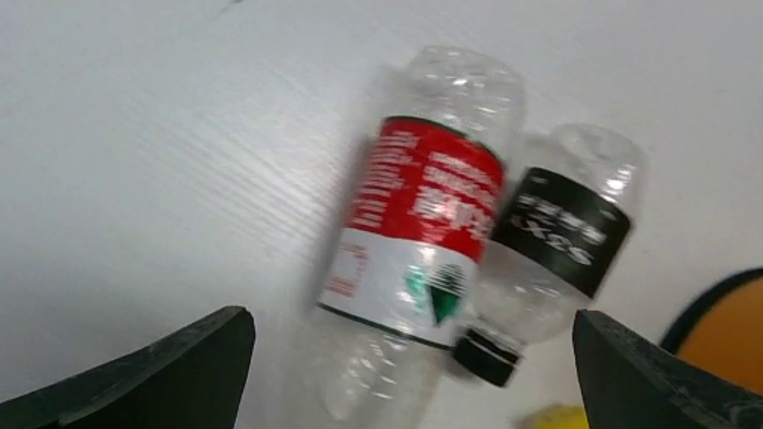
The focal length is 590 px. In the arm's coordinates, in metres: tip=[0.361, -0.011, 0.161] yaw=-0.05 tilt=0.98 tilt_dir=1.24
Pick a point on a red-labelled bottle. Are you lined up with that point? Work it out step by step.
Red-labelled bottle: at (421, 228)
Spot straight below the gripper: (324, 304)
Gap right in the picture ≈ 0.035 m
Gap up in the picture ≈ 0.031 m
Picture right, in the arm's axes = (cos(yaw), sin(yaw)) = (cos(-0.05), sin(-0.05)) = (0.999, -0.050)
Picture up, in the arm's axes = (-sin(yaw), cos(yaw)) = (0.050, 0.999)
Move = gap right · picture right + gap up · picture up = 0.035 · (0.999, -0.050) + 0.031 · (0.050, 0.999) = (0.037, 0.029) m
New position = tip + move = (0.361, -0.011) + (0.037, 0.029) = (0.398, 0.018) m
Length of the move = √(0.037² + 0.029²) = 0.047 m
Lined up (within 0.02 m)? 0.047 ≥ 0.02, so no
